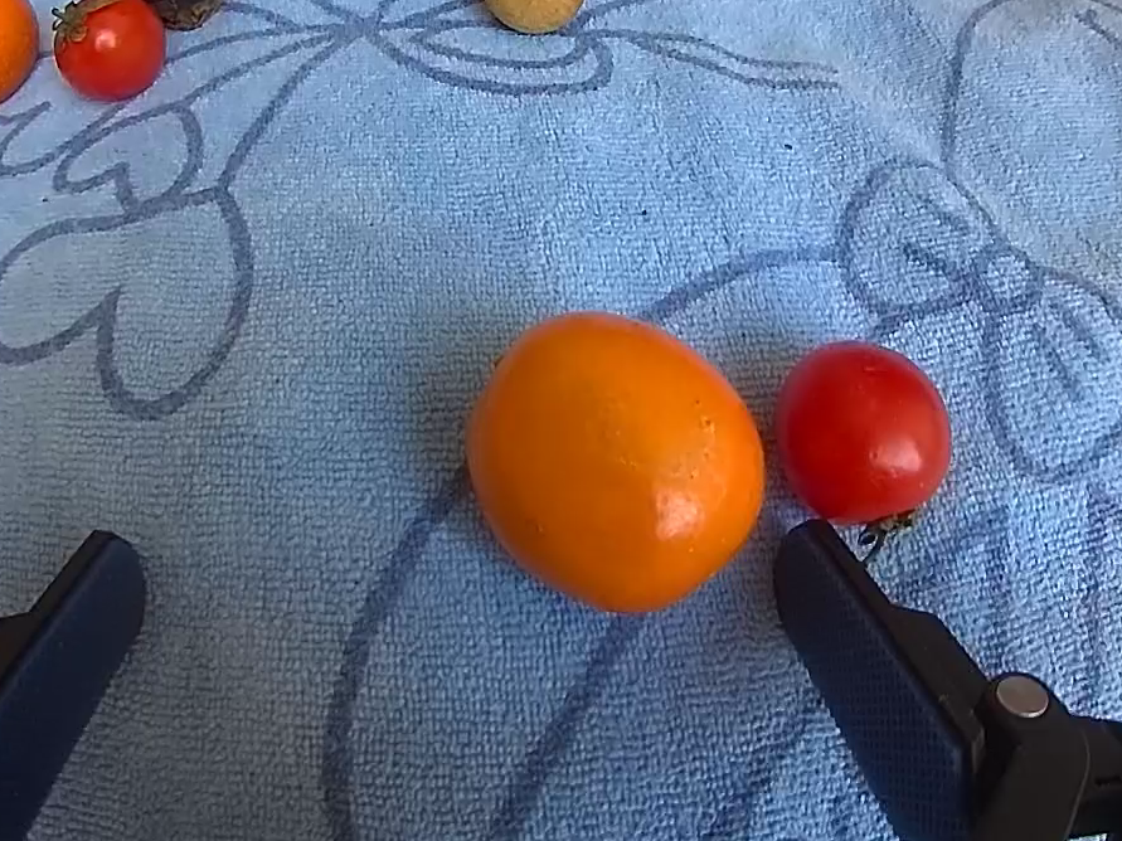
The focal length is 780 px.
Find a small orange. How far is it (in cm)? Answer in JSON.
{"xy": [615, 458], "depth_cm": 8.9}
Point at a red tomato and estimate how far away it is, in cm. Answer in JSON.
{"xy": [859, 418], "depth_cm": 9.8}
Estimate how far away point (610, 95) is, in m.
0.168
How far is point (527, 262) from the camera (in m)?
0.140
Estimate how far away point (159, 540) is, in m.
0.113
